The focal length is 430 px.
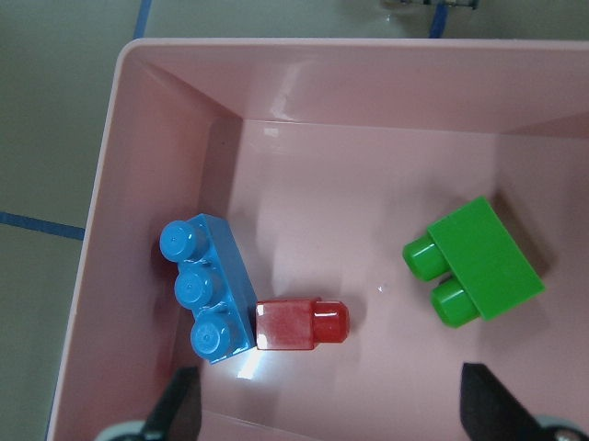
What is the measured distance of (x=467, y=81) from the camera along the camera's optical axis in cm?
22.4

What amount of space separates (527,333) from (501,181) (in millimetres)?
97

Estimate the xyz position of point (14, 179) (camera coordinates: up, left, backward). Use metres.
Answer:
(0.035, 0.261, -0.386)

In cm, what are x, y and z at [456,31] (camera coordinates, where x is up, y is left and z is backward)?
(13.1, -11.0, -29.7)

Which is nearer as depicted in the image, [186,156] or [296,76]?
[296,76]

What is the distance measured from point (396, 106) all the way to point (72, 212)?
28.1 cm

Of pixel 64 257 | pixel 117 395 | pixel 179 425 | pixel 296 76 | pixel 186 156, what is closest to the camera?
pixel 179 425

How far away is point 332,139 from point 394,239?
85 millimetres

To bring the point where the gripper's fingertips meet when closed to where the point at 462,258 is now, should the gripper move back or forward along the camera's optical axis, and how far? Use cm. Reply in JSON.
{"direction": "forward", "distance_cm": 9.0}

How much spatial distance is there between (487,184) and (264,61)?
16.3 centimetres

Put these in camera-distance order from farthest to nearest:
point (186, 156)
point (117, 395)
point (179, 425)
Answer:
point (186, 156) → point (117, 395) → point (179, 425)

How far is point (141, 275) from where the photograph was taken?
0.28 m

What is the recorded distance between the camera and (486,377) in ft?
0.43

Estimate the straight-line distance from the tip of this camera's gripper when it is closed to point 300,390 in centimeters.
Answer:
15.0

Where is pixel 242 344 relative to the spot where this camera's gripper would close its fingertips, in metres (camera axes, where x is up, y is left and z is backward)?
(-0.020, 0.047, -0.108)

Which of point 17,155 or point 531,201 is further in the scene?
point 17,155

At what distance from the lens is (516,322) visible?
0.27 metres

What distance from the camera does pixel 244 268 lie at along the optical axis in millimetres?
309

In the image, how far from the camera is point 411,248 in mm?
264

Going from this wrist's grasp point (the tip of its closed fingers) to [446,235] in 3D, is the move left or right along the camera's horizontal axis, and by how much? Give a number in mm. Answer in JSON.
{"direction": "right", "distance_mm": 77}

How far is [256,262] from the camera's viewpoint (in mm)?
314

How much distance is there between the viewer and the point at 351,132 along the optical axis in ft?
1.01

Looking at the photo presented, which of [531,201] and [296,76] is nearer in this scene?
[296,76]

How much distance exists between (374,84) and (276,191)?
10.9cm

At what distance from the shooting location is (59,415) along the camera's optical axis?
0.23 metres

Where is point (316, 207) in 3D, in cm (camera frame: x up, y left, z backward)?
(0.8, -1.2, -30.7)

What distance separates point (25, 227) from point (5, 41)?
18.7 centimetres
